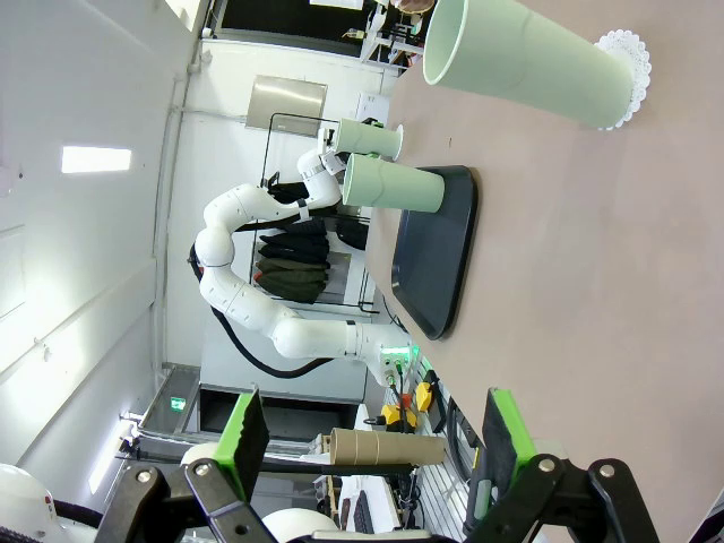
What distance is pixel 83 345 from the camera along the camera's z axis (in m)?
2.510

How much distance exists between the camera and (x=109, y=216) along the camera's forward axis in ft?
9.062

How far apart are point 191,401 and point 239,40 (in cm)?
428.5

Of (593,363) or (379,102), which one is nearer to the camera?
(593,363)

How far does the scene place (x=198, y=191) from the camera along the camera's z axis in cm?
409.2

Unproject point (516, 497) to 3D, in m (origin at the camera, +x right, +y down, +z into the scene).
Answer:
(0.036, 0.050, 0.084)

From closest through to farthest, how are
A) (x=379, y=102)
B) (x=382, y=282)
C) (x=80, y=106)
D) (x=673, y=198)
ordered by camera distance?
(x=673, y=198) < (x=382, y=282) < (x=80, y=106) < (x=379, y=102)

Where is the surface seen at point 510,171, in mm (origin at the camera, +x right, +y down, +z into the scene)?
(175, -137, 455)

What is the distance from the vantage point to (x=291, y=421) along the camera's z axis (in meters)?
5.367

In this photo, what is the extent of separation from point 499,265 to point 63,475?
321.9cm

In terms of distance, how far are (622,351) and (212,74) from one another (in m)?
4.633

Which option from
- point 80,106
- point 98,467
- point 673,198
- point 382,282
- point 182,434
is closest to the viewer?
point 673,198

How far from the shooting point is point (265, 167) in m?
4.166

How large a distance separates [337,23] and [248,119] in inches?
59.06

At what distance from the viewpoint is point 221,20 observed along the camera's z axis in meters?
3.664

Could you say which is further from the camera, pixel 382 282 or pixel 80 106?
pixel 80 106

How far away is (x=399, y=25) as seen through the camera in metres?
2.714

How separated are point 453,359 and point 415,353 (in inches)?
21.67

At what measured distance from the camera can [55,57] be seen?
1573 millimetres

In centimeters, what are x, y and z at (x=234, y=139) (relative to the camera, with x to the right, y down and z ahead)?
(-137.3, -156.7, 403.6)

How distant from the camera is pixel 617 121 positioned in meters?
0.275

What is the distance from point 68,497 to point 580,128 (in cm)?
350.2

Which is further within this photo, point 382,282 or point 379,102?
point 379,102
